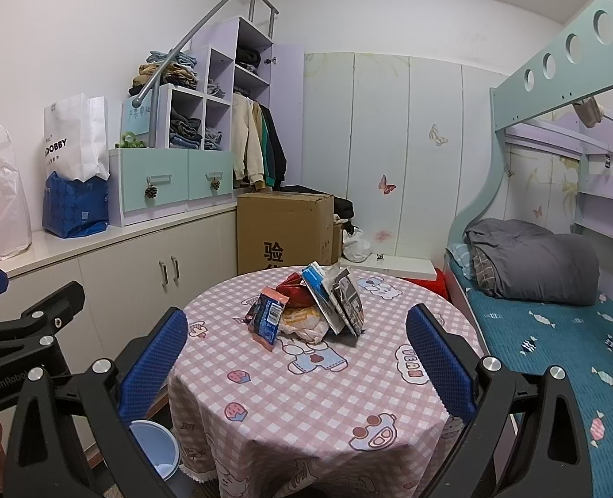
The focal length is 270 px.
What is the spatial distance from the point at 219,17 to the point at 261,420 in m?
2.293

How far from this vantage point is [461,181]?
63.76 inches

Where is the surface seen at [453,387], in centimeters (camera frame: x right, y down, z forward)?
(4.7, 4.5, 7.1)

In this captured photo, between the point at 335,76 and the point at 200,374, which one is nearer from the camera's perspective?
the point at 200,374

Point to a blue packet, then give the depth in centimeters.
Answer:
(268, 319), 40.9 centimeters

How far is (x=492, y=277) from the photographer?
110.6 centimetres

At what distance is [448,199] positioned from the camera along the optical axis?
66.26 inches

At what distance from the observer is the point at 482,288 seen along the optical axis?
1.160 metres

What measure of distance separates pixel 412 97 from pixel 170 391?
6.529 feet

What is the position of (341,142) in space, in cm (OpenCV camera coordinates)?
(25.1, -74.5, 180.1)

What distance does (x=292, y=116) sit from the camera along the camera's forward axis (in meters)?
1.777

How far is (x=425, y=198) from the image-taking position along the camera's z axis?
1733mm

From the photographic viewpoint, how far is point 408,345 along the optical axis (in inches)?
16.40

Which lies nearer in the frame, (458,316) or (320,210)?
(458,316)

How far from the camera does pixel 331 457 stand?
227 mm

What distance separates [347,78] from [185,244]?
5.107 ft

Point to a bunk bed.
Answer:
(561, 312)

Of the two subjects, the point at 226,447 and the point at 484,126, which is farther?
the point at 484,126

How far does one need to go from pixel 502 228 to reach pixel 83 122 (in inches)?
85.50
